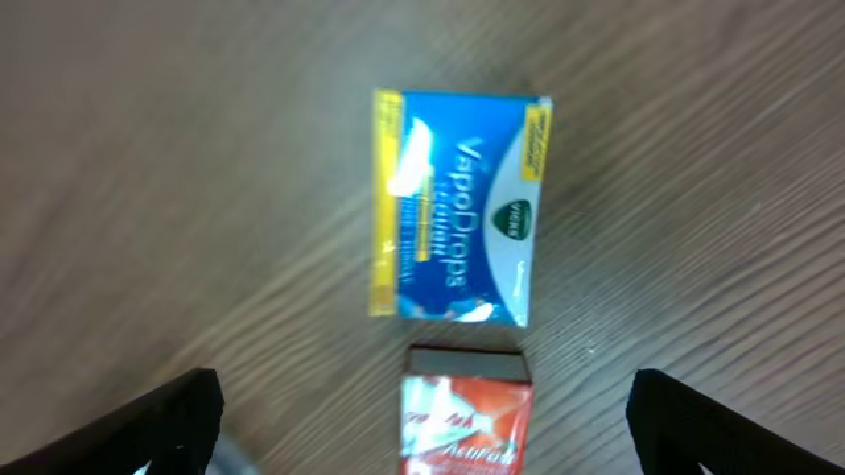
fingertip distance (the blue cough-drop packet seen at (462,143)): 12.9 cm
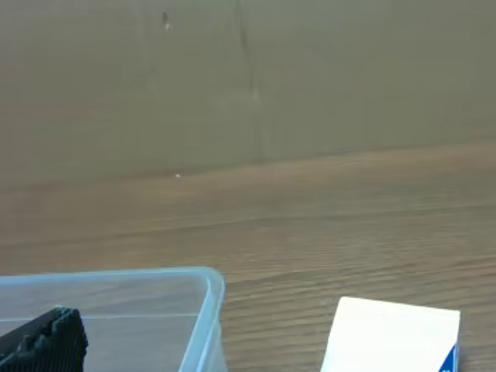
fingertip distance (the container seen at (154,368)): 26.4 cm
